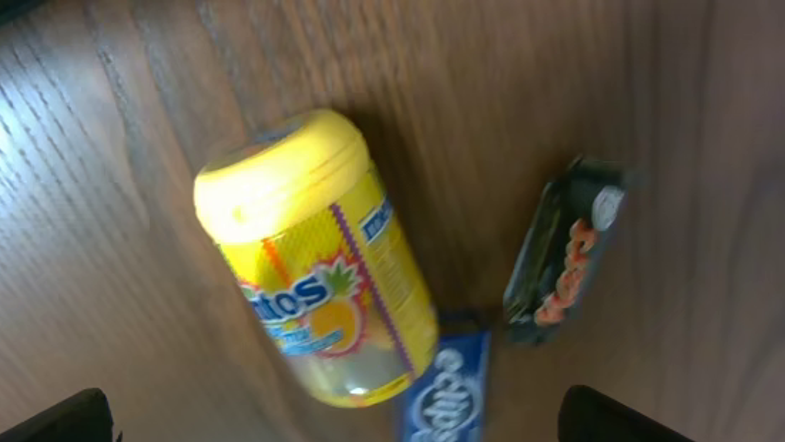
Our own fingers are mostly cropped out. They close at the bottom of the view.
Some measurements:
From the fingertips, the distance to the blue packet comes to 0.125 m.
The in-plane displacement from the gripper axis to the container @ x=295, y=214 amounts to 0.009 m left and 0.028 m up.
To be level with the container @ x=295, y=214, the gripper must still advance 0.049 m.
